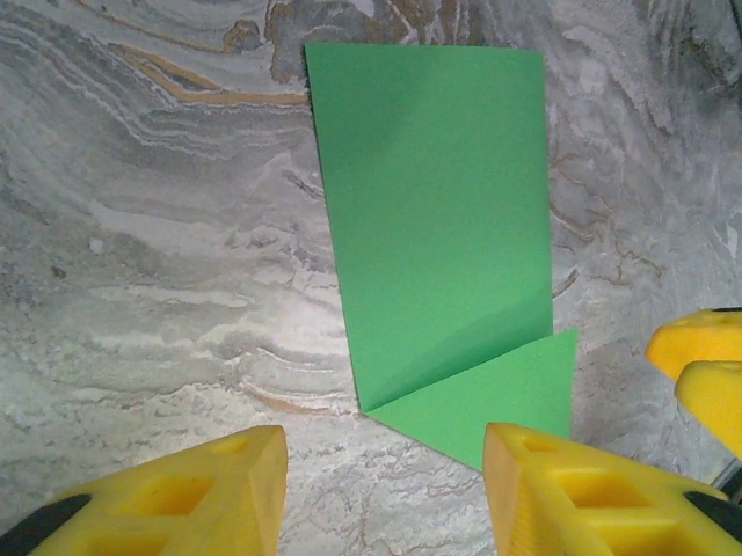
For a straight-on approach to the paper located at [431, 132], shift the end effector 0.02 metres right and 0.05 metres up.
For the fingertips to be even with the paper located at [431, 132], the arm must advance 0.08 metres.
